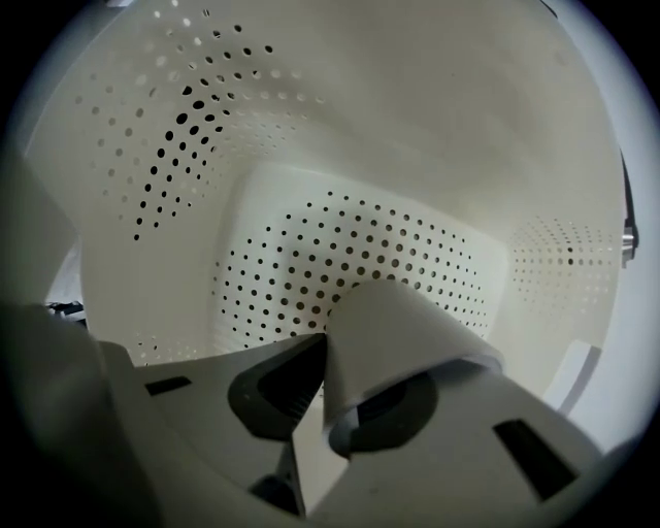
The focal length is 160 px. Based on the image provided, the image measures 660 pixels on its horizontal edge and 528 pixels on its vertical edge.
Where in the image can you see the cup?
[397, 331]

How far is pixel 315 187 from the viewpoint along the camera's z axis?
0.14m
